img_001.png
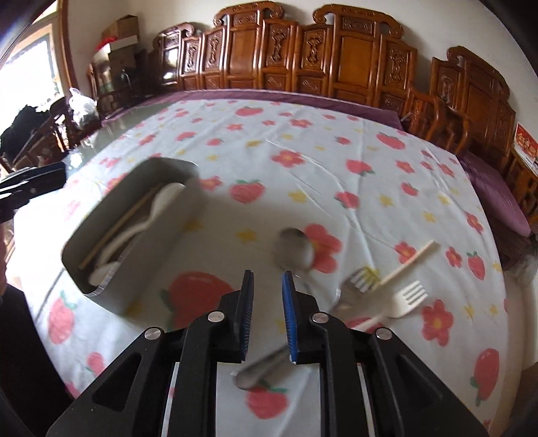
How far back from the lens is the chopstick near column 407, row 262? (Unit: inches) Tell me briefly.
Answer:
About 8.1 inches.
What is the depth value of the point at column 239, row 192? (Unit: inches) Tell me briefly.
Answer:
Maybe 11.4 inches.
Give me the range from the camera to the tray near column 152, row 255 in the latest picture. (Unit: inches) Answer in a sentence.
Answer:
I'd estimate 7.8 inches.
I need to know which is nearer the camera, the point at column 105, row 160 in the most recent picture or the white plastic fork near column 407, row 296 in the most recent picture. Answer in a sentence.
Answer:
The nearer one is the white plastic fork near column 407, row 296 in the most recent picture.
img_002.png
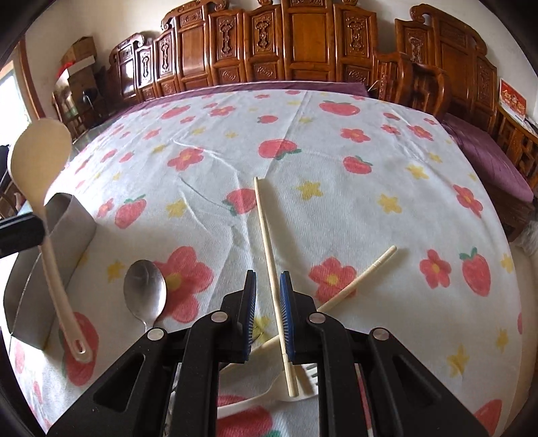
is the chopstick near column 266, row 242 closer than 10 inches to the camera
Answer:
Yes
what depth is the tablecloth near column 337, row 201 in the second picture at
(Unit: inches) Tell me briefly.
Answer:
Estimated at 7.2 inches.
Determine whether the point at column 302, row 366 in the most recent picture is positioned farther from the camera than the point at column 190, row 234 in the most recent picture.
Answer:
No
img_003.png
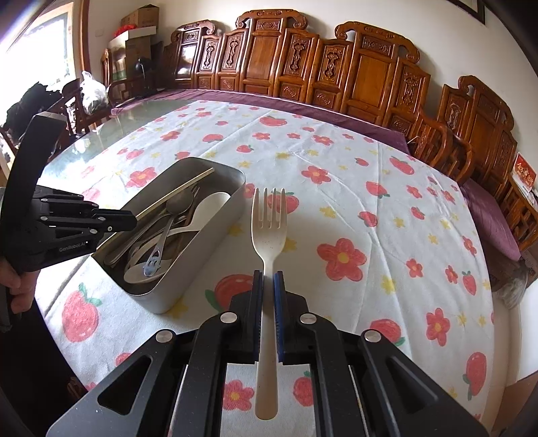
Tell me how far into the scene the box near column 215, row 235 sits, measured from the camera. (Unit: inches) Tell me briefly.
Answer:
Estimated at 9.3 inches.
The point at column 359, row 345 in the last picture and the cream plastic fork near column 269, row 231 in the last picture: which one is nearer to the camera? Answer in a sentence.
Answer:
The point at column 359, row 345 in the last picture is closest.
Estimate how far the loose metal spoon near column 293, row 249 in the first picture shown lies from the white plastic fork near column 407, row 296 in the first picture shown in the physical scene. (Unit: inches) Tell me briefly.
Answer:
Around 5.4 inches.
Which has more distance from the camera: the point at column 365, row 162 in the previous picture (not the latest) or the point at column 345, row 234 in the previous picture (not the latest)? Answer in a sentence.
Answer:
The point at column 365, row 162 in the previous picture (not the latest) is deeper.
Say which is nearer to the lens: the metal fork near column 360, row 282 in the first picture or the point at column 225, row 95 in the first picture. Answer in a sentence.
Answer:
The metal fork near column 360, row 282 in the first picture is closest.
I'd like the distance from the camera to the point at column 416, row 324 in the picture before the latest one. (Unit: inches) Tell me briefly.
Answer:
Approximately 4.2 inches.
